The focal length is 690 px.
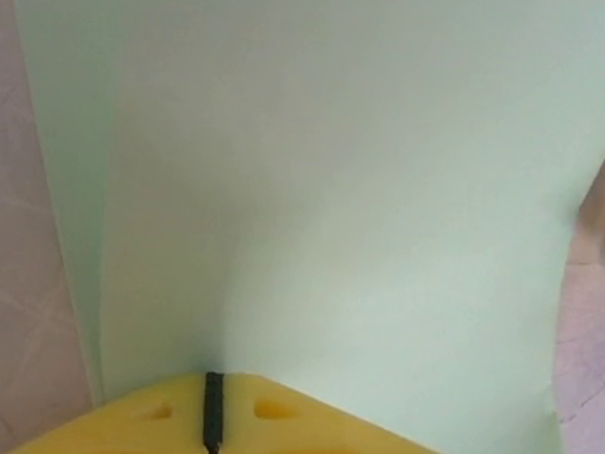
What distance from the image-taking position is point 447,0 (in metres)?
0.094

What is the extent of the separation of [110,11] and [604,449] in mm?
176

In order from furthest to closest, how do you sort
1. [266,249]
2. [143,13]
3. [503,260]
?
[503,260] > [266,249] > [143,13]

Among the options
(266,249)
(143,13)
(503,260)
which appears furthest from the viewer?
(503,260)

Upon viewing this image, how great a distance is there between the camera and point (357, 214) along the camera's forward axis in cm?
9.9

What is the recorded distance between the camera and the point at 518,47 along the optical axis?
107mm

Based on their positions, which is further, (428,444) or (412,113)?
(428,444)

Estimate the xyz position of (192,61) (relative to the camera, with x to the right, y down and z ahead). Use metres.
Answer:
(-0.012, -0.018, 0.074)

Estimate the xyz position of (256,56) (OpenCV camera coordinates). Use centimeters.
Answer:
(-0.5, -2.0, 7.9)

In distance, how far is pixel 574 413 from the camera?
173mm

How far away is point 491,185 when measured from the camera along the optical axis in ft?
0.381

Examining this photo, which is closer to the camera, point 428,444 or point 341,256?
point 341,256

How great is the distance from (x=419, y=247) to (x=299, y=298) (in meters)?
0.023

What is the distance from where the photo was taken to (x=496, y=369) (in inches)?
5.56

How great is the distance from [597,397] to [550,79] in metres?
0.094

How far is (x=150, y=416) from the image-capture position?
7.8 cm

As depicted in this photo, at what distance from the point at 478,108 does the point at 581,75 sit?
29mm

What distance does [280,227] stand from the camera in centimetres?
9.1

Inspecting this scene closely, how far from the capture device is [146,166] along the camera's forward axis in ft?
0.248

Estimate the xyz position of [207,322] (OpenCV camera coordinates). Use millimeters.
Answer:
(-12, 12, 89)

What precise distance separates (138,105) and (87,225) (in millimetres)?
15

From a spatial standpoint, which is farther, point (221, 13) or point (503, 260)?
point (503, 260)
